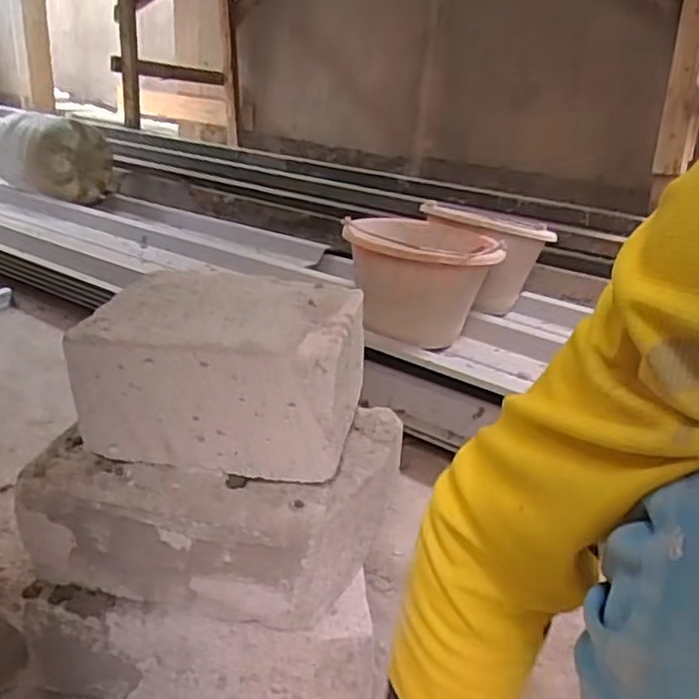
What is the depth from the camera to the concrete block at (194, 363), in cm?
53.4
